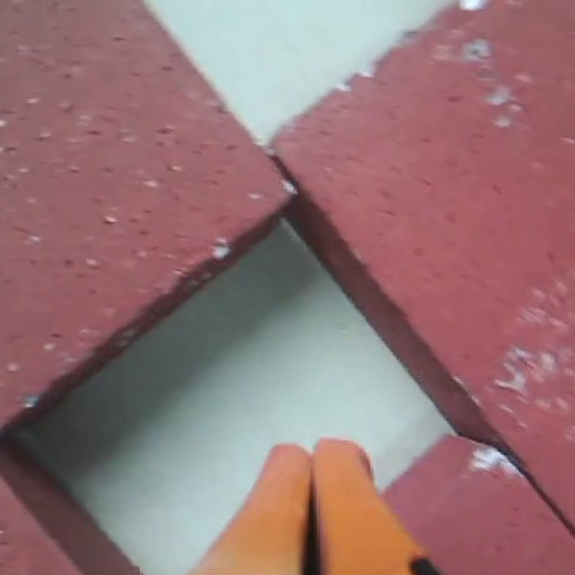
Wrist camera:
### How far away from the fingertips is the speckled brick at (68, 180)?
Around 13.9 cm, I'd say.

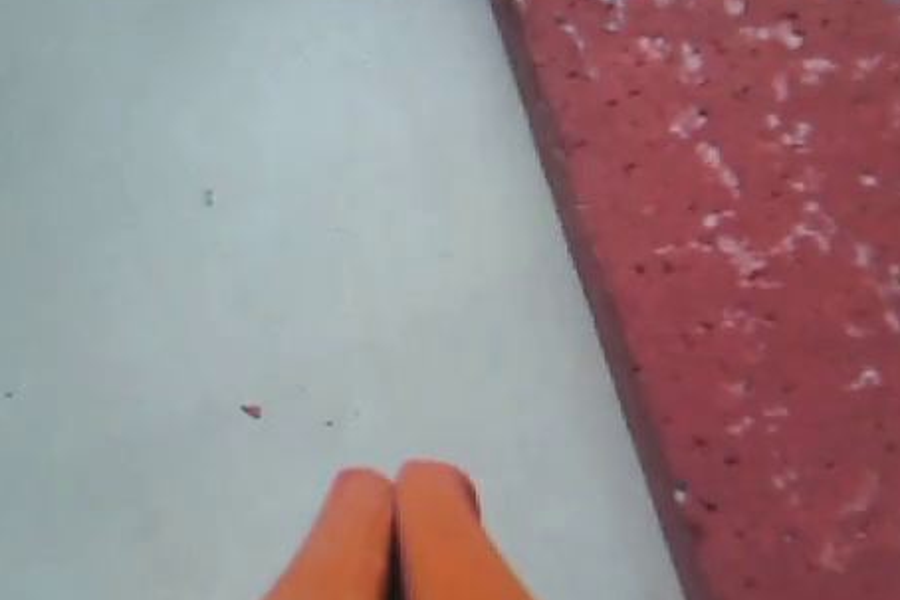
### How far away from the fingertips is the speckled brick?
Around 6.3 cm, I'd say.

